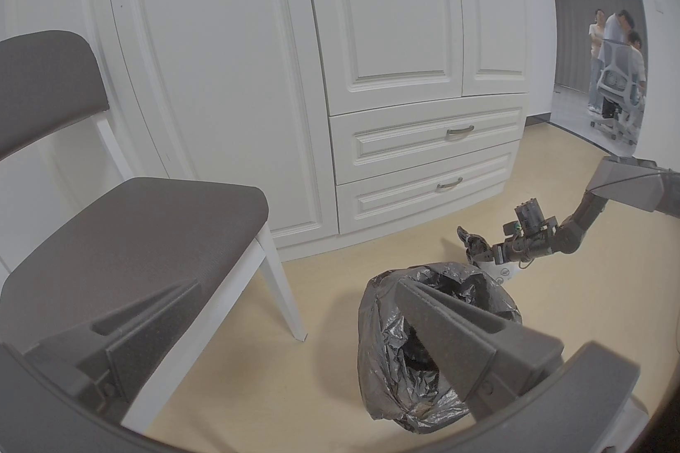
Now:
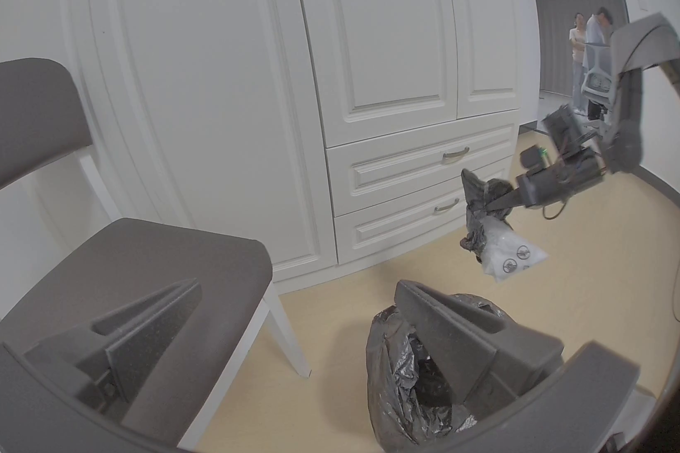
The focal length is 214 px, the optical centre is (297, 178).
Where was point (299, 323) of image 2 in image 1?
[299, 289]
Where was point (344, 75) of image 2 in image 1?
[348, 46]
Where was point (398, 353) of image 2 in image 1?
[389, 312]
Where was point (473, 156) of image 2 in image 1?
[478, 135]
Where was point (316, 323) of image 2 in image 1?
[315, 290]
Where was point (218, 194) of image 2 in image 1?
[226, 158]
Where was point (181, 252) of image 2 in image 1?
[187, 198]
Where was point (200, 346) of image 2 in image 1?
[195, 268]
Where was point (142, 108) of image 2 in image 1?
[157, 75]
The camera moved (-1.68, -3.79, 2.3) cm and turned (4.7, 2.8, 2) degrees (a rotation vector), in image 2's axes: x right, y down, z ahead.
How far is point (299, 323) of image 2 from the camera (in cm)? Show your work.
Same point in image 1: (299, 289)
Lens distortion: too large to triangulate
Depth by eye ≈ 54.1 cm
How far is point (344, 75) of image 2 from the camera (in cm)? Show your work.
Same point in image 1: (348, 46)
Lens distortion: too large to triangulate
Depth by eye ≈ 39.9 cm
